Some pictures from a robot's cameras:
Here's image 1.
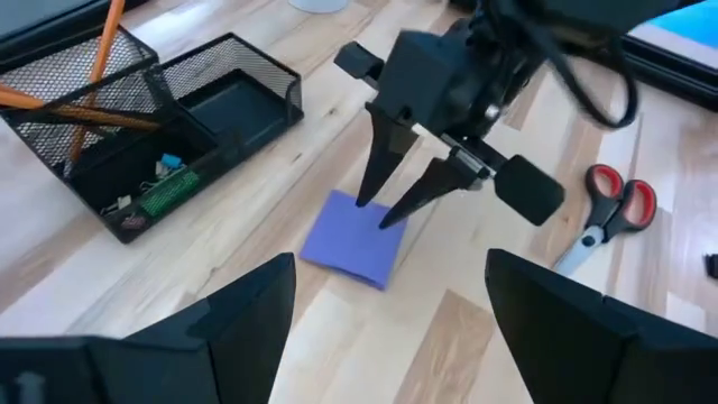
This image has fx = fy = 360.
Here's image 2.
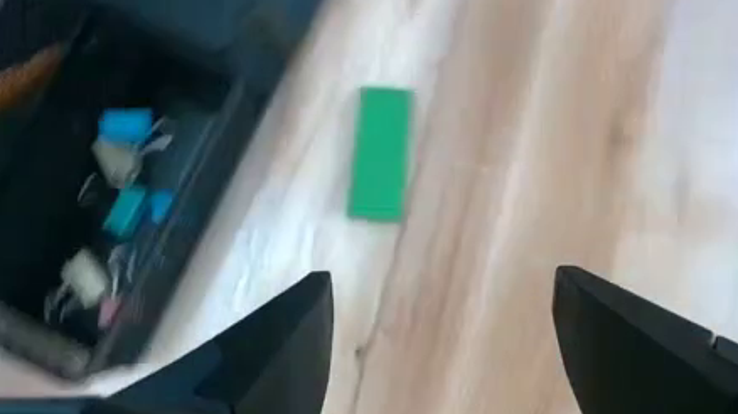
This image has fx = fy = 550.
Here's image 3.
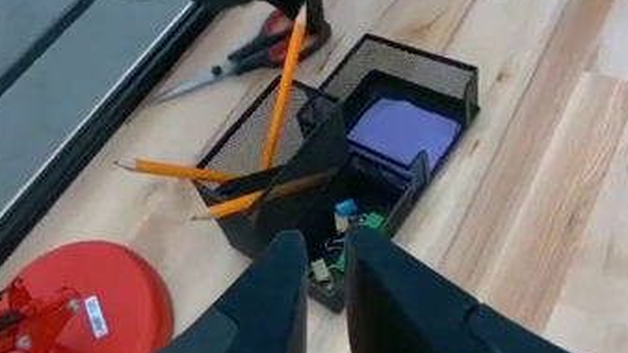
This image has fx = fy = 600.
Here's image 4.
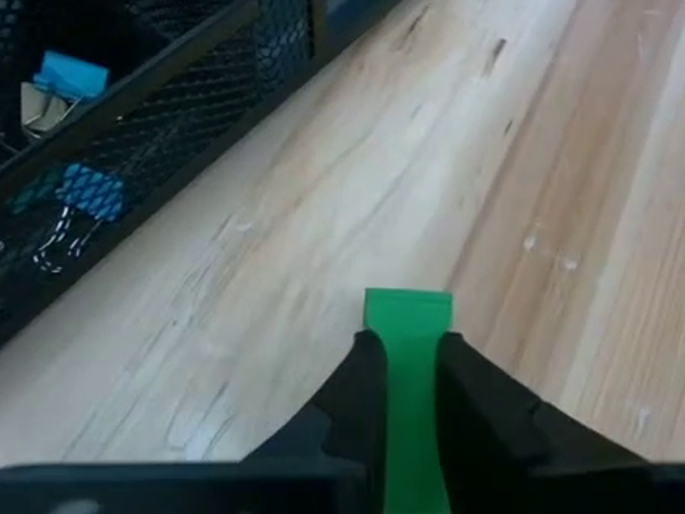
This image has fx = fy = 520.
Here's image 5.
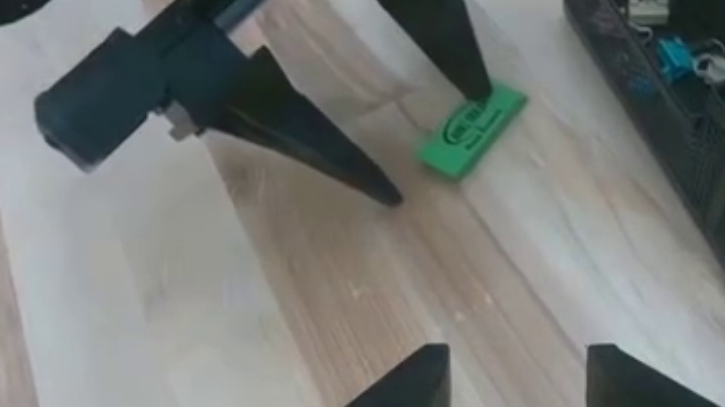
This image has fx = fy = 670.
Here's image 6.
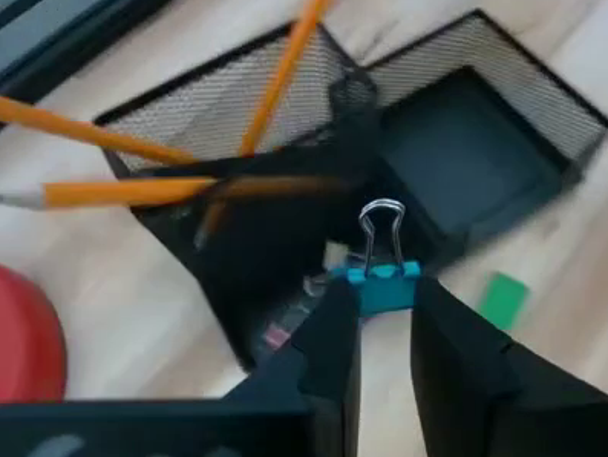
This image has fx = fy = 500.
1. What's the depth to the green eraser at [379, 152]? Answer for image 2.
The green eraser at [379, 152] sits about 195 mm away.
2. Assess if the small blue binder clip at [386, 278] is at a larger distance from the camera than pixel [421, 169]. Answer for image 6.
No.
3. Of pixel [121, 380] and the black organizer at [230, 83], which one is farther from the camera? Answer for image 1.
It would be the black organizer at [230, 83].
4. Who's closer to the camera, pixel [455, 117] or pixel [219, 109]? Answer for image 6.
The nearer one is pixel [219, 109].
